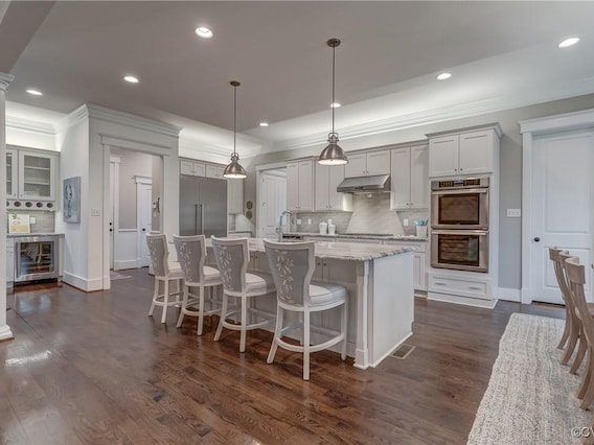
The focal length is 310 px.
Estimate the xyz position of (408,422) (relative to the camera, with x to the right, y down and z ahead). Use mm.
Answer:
(624, 1119, 1743)

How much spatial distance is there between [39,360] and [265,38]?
328 centimetres

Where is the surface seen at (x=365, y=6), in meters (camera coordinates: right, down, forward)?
(0.53, -1.66, 2.40)

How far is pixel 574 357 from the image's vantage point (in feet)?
8.00

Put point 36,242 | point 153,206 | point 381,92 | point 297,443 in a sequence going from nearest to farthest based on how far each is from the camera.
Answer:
1. point 297,443
2. point 381,92
3. point 36,242
4. point 153,206

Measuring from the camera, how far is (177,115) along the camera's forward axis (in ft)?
16.8

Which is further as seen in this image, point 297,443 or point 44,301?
point 44,301

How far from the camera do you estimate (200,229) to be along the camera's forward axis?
6.52 metres

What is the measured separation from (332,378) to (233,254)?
1.26m

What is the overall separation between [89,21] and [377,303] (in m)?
3.32

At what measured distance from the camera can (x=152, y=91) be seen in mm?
4072

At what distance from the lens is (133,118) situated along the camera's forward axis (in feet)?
17.1

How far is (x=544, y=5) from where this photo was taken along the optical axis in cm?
240

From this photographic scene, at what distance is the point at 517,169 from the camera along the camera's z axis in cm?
425

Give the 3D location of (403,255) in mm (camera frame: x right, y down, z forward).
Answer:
(1001, 310, 2936)

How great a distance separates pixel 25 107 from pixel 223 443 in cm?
591

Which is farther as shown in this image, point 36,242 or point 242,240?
point 36,242

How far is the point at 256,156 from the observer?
25.0 feet

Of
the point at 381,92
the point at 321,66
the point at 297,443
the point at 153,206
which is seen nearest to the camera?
the point at 297,443

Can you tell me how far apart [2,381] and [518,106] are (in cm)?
607

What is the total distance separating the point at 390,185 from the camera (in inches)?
201

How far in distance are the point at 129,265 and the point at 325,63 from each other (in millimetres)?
6204

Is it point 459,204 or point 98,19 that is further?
point 459,204
